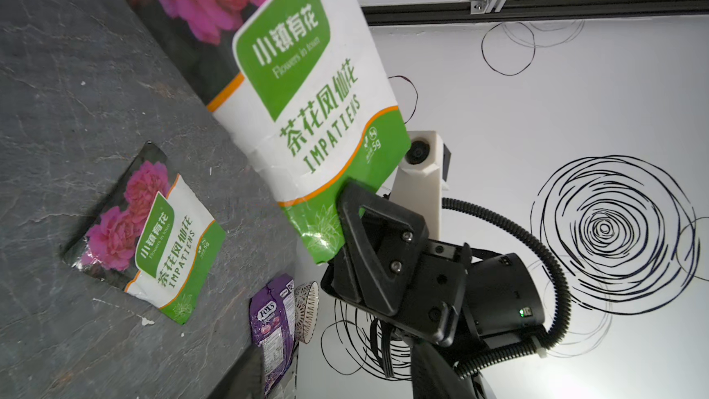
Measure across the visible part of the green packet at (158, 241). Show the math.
Actual size ~ 10.1 cm
Endpoints: (123, 290), (193, 194)
Apparent size = sqrt((193 - 123)**2 + (290 - 194)**2) = 119 px
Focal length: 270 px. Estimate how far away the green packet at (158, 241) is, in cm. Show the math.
Distance = focal length * actual size / apparent size = 270 * 10.1 / 119 = 22.9 cm
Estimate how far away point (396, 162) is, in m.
0.18
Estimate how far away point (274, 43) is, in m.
0.11
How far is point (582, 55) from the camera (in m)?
0.61
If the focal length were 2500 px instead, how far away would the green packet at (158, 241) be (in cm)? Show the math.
Distance = focal length * actual size / apparent size = 2500 * 10.1 / 119 = 212.2 cm
